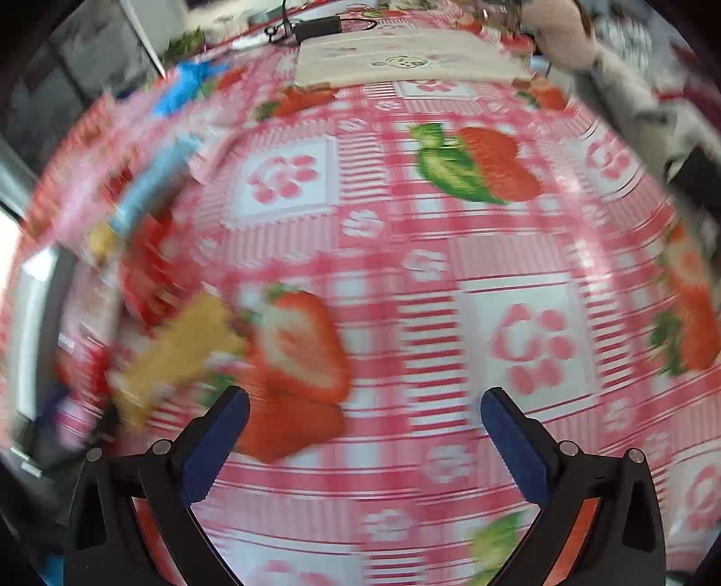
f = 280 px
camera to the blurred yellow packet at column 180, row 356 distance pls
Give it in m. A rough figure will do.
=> About 0.12 meters from the camera.
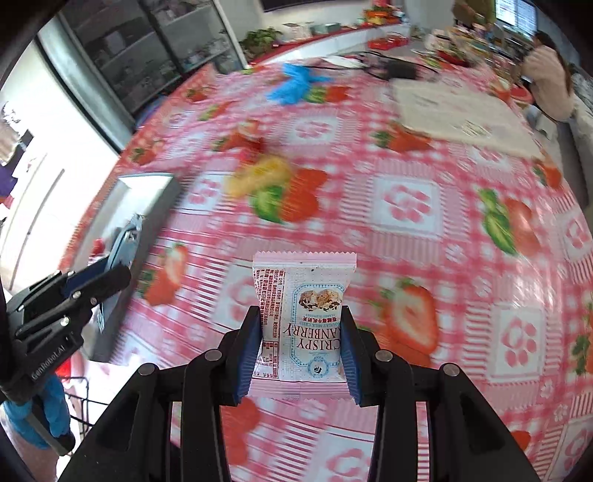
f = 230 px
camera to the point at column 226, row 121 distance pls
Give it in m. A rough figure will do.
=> About 0.37 meters from the camera.
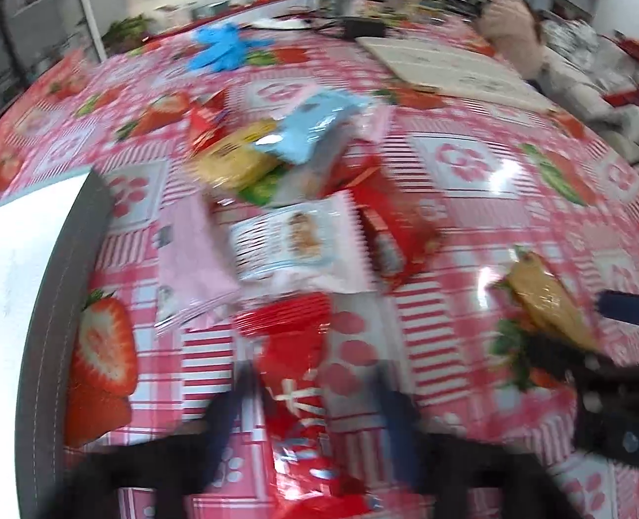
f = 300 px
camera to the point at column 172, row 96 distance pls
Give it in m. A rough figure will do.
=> About 0.26 meters from the camera.
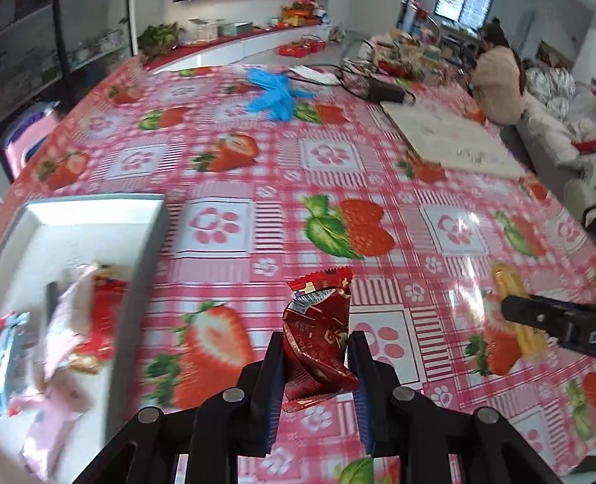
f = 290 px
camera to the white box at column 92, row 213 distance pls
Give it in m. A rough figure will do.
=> About 0.24 meters from the camera.
